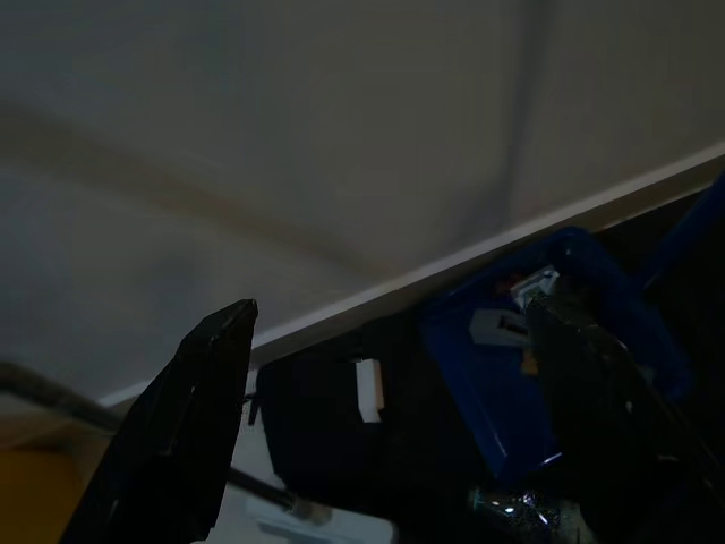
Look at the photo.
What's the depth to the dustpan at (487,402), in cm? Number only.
66.4
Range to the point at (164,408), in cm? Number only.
7.3
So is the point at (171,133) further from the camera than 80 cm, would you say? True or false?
false
